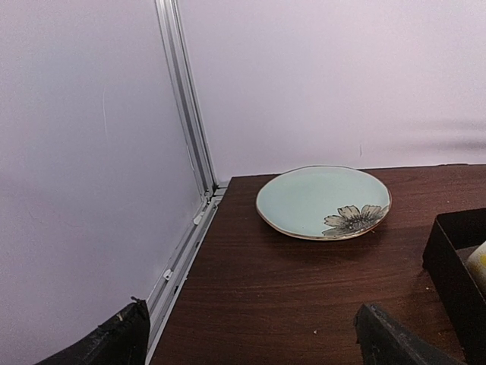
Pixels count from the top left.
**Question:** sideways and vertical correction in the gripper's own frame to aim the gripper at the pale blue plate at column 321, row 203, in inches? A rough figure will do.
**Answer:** right: 4 in / down: 3 in

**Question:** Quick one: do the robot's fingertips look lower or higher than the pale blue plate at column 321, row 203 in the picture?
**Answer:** lower

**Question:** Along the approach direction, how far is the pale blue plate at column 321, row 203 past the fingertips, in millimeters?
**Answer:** 264 mm

